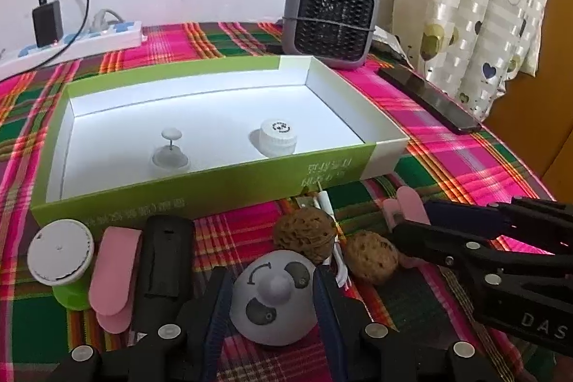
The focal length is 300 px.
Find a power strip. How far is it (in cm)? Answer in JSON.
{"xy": [69, 45], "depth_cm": 30.9}
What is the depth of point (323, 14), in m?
0.308
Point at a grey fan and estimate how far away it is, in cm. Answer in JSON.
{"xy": [331, 16], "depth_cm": 31.0}
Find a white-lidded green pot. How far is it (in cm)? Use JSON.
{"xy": [60, 250], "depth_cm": 10.3}
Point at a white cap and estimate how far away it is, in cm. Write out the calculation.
Location: (278, 137)
Edge pixels: (258, 136), (297, 142)
Size in the image = √((297 - 258)² + (142 - 136)²) = 39 px
Actual size ≈ 2.7 cm
Distance = focal length × actual size / size in the image = 300 × 2.7 / 39 = 20.8 cm
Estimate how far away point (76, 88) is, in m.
0.200
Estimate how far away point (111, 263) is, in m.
0.113
